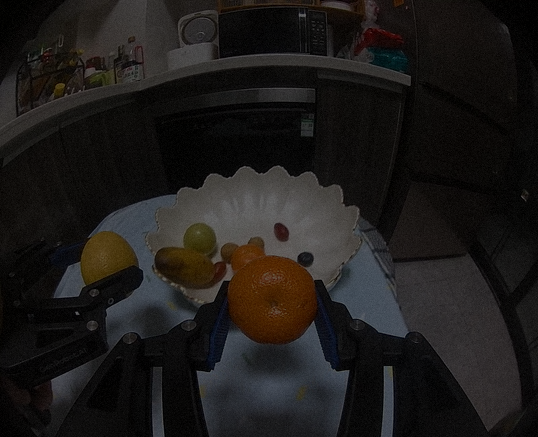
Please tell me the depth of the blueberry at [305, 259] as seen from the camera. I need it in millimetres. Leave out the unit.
265
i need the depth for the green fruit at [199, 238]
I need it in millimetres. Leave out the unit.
263
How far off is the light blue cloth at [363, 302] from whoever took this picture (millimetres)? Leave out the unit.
224
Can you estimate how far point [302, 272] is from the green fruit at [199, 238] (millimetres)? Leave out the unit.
197
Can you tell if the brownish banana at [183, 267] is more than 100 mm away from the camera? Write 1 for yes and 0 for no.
1
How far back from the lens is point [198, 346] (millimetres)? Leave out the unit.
65
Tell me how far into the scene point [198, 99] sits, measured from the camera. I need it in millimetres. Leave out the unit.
568
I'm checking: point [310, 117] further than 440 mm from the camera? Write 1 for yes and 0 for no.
1
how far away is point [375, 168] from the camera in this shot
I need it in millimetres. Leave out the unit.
712
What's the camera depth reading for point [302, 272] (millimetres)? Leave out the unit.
101
